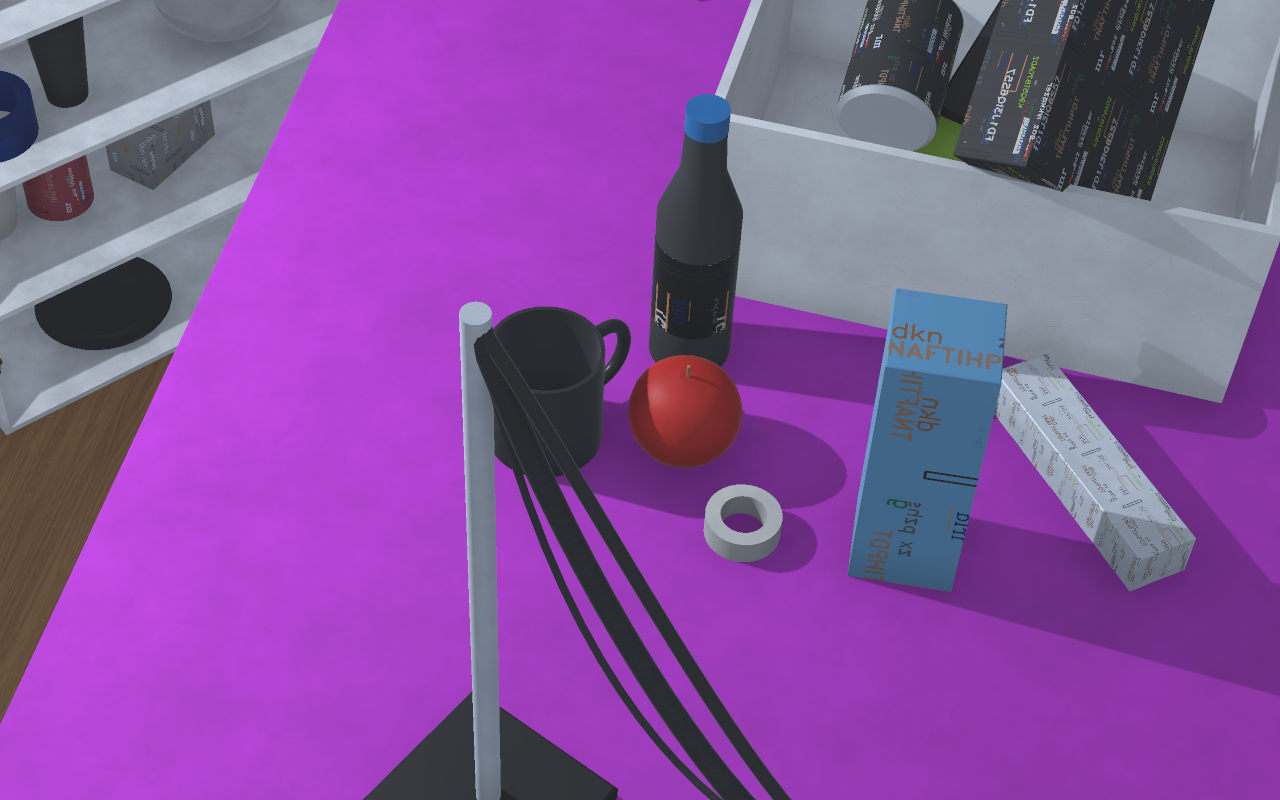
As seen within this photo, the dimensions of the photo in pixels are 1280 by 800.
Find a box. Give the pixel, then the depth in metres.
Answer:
(1092, 473), 1.499 metres

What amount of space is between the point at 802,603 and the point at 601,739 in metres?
0.173

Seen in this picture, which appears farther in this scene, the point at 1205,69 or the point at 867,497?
the point at 1205,69

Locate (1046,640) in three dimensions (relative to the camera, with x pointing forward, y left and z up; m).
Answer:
(1.449, -0.270, -0.160)

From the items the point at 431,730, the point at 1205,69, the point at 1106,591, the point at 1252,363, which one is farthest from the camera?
the point at 1205,69

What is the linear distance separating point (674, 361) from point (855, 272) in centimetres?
17.5

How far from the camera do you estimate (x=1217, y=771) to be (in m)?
1.386

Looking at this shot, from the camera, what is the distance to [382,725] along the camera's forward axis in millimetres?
1385

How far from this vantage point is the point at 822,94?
180.5 cm

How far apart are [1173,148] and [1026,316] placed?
284 mm

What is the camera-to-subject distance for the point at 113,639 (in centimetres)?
142.1

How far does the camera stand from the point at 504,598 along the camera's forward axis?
4.773ft

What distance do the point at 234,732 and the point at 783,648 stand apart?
0.359 meters

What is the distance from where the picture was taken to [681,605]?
145.7 cm

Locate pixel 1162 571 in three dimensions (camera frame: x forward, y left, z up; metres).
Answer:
(1.478, -0.354, -0.116)

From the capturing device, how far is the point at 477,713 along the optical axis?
1259 millimetres

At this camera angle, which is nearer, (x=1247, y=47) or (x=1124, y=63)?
(x=1124, y=63)

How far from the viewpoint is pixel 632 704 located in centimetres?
115.0
